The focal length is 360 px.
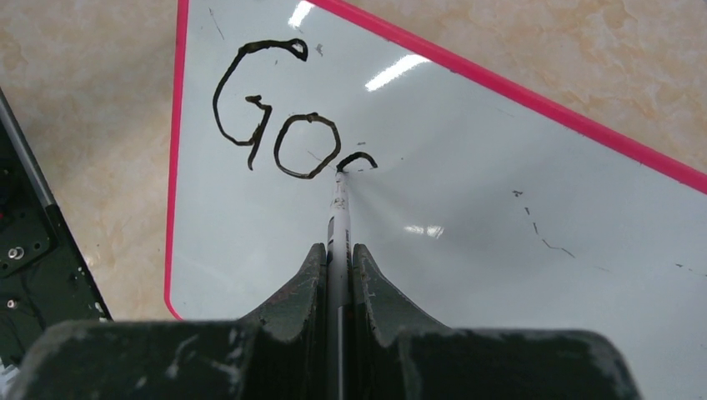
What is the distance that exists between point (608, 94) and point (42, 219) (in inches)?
24.29

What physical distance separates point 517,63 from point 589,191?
27.4 cm

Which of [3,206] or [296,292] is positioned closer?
[296,292]

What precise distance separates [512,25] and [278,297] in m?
0.41

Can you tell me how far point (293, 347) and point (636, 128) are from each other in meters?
0.44

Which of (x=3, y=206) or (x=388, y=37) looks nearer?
(x=388, y=37)

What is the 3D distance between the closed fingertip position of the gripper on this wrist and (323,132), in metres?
0.07

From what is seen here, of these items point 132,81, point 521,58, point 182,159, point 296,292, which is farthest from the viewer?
point 132,81

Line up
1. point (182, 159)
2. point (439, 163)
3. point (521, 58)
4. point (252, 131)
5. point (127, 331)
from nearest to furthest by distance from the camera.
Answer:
point (127, 331), point (439, 163), point (252, 131), point (182, 159), point (521, 58)

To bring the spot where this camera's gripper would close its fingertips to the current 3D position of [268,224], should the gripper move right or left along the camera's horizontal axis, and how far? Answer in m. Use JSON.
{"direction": "left", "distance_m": 0.050}

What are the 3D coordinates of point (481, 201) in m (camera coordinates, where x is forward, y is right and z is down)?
(0.176, 0.062, -0.001)

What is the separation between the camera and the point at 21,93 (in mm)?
421

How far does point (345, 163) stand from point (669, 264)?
6.04 inches

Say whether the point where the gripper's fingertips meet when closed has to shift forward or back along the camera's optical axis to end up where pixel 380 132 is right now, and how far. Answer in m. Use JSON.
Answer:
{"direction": "forward", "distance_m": 0.023}

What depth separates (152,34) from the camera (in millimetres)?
418

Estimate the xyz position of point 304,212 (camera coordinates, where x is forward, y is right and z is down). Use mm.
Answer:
(212, -29, 6)

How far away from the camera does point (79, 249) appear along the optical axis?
390 mm

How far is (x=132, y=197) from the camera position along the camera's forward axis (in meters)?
0.39

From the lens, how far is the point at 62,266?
1.265 feet

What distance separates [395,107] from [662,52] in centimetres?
38.1

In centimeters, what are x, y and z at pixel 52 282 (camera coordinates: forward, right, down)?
(38.3, -32.5, 8.6)

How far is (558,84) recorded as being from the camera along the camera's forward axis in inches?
14.66

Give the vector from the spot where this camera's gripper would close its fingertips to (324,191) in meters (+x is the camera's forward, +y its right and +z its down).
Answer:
(0.051, -0.012, -0.027)

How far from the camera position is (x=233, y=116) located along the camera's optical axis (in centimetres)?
19.4

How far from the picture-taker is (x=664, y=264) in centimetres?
15.7

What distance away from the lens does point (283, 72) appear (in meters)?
0.17
